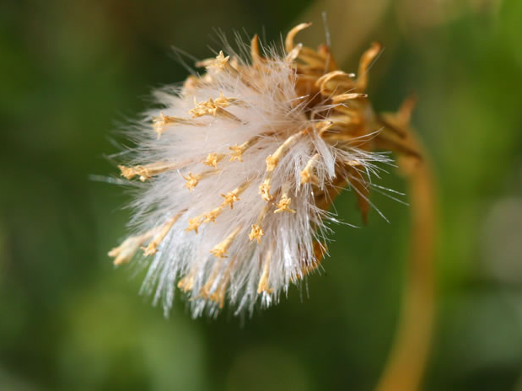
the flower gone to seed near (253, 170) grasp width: 1.3 cm
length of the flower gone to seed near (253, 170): 1.9 cm
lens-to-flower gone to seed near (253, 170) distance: 5.1 cm
